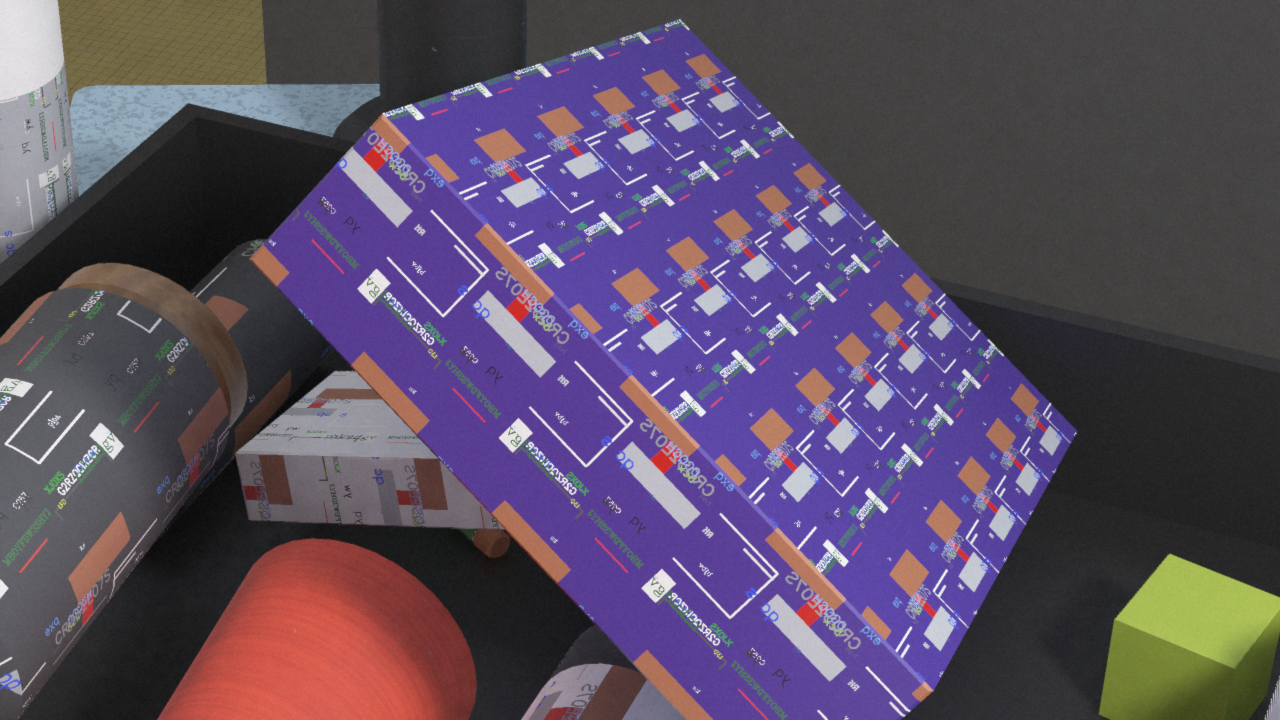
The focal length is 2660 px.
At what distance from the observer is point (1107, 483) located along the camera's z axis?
95.2cm

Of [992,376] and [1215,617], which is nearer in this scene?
[1215,617]

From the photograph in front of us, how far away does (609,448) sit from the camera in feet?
2.200

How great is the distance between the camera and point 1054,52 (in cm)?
136.1

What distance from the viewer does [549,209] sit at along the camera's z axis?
2.319 feet

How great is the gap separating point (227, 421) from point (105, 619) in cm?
9.2

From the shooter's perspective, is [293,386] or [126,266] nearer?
[126,266]

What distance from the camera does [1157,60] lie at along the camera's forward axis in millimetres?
1346

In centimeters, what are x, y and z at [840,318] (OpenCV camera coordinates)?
(6.2, -1.3, 82.1)

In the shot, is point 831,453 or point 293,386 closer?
point 831,453

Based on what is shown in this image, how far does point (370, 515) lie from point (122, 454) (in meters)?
0.112

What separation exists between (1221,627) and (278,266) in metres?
0.333

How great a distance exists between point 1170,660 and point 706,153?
0.216m

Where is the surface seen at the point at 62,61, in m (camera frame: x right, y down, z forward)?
(-0.211, -0.109, 0.975)

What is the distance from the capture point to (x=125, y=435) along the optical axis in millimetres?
803

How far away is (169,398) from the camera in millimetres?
820

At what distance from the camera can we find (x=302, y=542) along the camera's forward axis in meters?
0.802

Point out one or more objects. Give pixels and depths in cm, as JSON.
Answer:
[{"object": "cube", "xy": [1191, 648], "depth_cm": 82.9}, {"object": "box", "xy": [681, 375], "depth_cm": 69.0}]
